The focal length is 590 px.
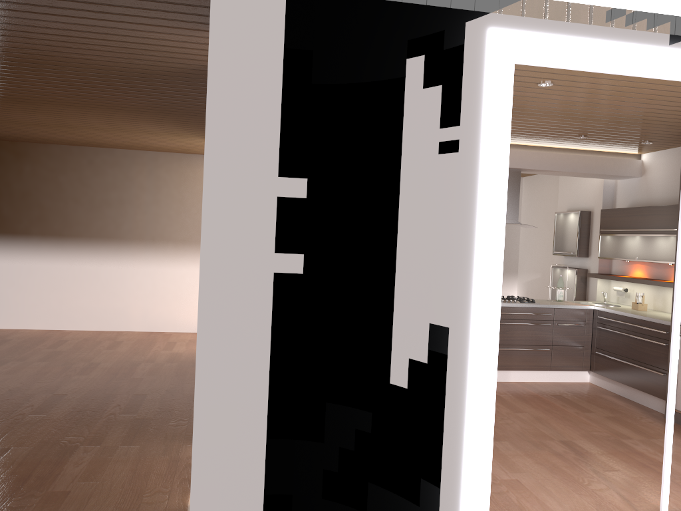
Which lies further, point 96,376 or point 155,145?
point 155,145

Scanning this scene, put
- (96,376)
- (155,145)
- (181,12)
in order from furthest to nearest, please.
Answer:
1. (155,145)
2. (96,376)
3. (181,12)

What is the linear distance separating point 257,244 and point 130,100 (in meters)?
3.26

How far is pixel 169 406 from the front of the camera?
204 inches

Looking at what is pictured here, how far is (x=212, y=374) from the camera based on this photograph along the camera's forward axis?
2.76m

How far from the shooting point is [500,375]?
22.0 ft

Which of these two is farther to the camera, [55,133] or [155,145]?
[155,145]

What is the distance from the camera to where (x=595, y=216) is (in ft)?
24.7

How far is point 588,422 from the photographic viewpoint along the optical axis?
17.4 feet

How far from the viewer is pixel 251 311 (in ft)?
9.10

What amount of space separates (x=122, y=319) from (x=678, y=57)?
785cm

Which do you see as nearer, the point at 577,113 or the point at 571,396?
the point at 577,113

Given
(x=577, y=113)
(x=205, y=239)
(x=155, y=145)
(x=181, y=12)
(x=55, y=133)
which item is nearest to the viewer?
(x=205, y=239)

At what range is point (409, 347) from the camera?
2916 mm

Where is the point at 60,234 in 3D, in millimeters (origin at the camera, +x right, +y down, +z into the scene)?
(-4089, -306, 8604)

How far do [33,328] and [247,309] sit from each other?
7.13 metres

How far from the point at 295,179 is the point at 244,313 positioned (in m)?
0.67

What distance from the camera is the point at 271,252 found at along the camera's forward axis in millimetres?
2782

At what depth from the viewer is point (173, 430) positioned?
4.57 m

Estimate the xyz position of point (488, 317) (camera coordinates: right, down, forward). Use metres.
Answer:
(0.75, 0.31, 3.00)

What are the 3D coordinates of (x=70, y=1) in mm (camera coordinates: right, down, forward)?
(-1395, -1309, 3043)

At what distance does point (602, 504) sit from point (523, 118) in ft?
10.6

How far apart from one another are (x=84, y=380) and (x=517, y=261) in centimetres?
688
